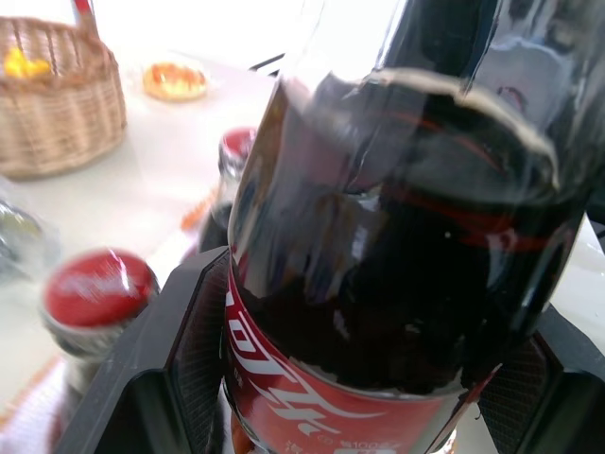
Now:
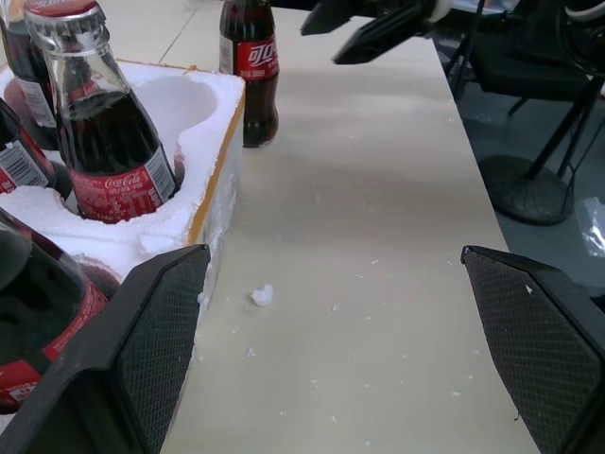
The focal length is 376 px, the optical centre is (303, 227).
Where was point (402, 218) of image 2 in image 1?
hidden
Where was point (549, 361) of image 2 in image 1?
on the gripper
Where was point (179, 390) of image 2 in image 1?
on the gripper
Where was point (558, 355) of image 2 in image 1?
on the gripper
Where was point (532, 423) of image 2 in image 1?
on the gripper
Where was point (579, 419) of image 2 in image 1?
on the gripper
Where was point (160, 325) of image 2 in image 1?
on the gripper
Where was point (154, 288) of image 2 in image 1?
on the gripper
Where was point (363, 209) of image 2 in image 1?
hidden
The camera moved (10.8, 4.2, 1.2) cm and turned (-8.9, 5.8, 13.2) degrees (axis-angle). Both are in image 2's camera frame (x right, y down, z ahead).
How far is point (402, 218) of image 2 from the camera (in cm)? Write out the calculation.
In image 1: hidden, so can't triangulate
Depth ≈ 32.6 cm
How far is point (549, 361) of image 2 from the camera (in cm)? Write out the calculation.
In image 1: it moves with the camera, so can't triangulate
Depth ≈ 6.8 cm
